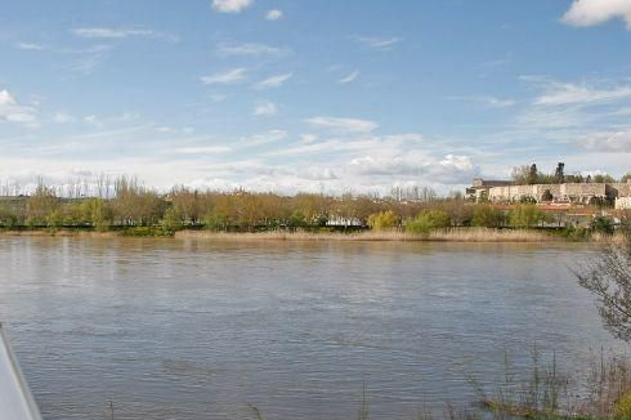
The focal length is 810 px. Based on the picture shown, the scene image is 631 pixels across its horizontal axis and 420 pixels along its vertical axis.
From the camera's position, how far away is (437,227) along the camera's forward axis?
7423 centimetres

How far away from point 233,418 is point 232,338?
7.16m

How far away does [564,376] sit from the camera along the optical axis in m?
16.2

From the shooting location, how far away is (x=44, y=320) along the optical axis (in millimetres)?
21029

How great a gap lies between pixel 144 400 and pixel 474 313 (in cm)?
1387

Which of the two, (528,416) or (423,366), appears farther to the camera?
(423,366)

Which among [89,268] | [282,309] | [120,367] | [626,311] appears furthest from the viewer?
[89,268]

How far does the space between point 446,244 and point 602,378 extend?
48.1 m

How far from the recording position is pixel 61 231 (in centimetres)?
7671

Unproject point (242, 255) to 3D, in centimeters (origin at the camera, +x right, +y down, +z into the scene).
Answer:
(-439, 276, 4833)

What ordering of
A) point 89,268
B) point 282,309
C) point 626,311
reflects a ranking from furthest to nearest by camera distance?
point 89,268 > point 282,309 > point 626,311

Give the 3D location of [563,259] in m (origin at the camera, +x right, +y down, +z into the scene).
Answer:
(14.51, 2.98, 48.62)

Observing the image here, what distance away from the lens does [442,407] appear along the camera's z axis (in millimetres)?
13130

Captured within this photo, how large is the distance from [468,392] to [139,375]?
5.97 meters

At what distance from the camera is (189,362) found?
631 inches

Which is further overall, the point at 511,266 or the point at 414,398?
the point at 511,266

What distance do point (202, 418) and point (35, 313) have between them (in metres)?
12.0

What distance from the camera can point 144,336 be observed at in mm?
18889

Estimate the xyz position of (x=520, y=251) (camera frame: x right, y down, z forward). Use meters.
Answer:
(13.65, 2.86, 55.07)

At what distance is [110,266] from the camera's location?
39327mm

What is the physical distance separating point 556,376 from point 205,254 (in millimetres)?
35026

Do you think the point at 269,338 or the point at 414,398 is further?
the point at 269,338

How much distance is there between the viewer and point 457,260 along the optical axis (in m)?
46.8
